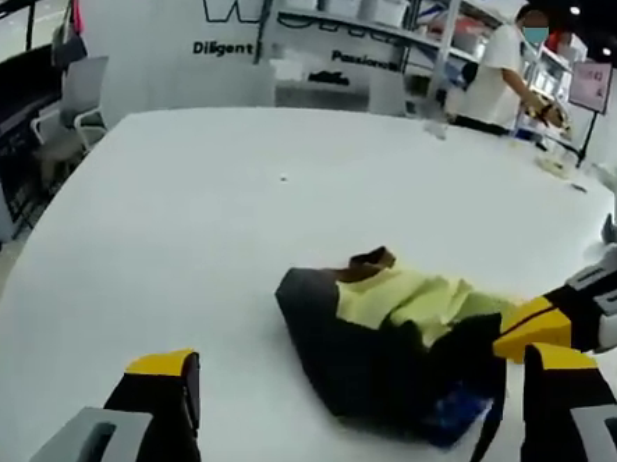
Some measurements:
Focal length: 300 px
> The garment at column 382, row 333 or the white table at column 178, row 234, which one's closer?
garment
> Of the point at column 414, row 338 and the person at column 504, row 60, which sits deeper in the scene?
person at column 504, row 60
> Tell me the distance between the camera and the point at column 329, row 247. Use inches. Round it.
16
